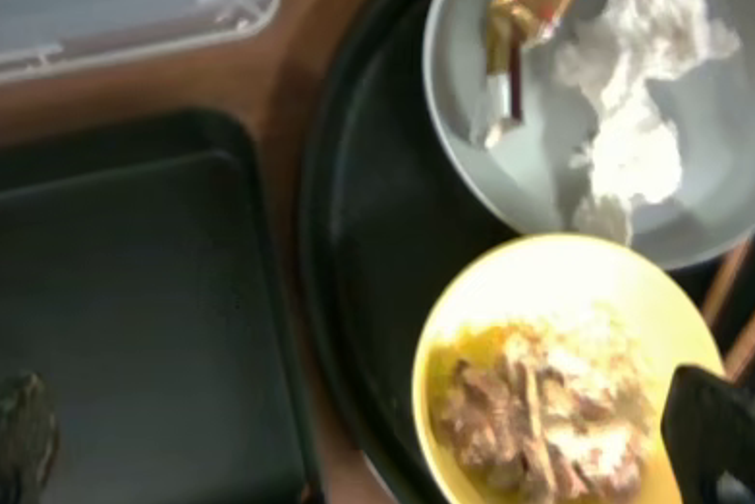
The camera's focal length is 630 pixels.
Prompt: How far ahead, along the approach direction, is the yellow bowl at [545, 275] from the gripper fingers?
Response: approximately 14.5 cm

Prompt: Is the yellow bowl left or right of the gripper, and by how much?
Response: 7.5 cm right

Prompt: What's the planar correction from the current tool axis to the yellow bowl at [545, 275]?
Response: 7.5 cm right / 7.6 cm down

